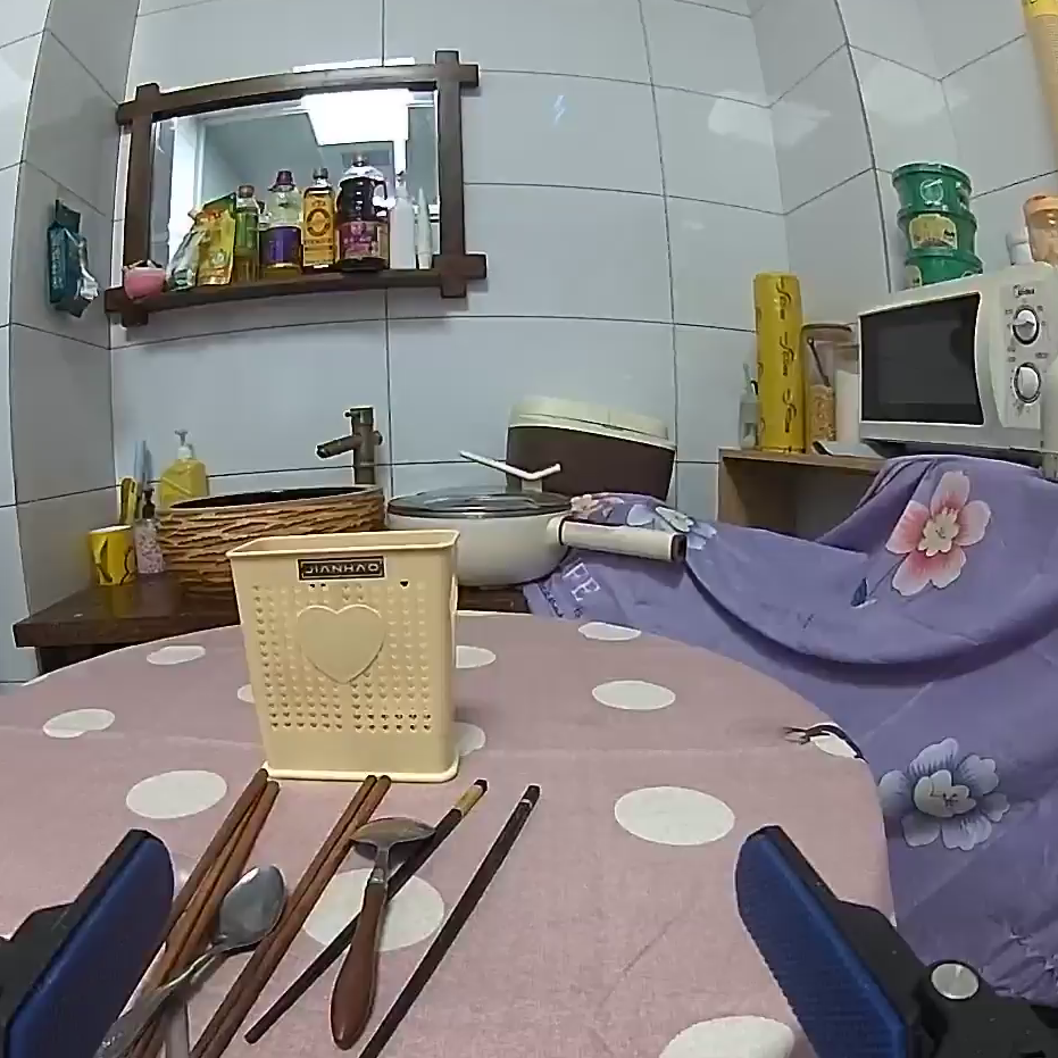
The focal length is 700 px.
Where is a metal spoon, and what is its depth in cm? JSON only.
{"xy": [251, 902], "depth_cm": 30.8}
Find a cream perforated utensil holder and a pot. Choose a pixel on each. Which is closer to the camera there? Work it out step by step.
Cream perforated utensil holder: at (351, 655), depth ≈ 42.9 cm
Pot: at (486, 531), depth ≈ 95.4 cm
Compare the depths: 42.9 < 95.4
Answer: cream perforated utensil holder
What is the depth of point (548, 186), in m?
1.234
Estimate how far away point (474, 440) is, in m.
1.365
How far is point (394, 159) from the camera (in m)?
1.219
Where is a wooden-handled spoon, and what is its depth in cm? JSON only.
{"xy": [355, 975], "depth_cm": 25.7}
